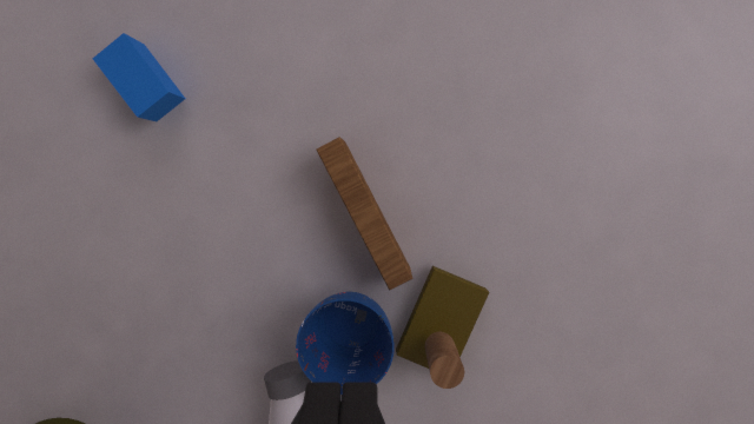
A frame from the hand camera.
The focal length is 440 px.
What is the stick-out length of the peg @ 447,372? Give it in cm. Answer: 4
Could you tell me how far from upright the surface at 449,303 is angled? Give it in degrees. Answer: 90
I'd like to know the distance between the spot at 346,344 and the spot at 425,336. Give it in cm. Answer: 6
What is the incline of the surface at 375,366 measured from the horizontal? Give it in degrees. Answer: 82
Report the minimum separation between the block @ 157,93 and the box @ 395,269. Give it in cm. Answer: 11
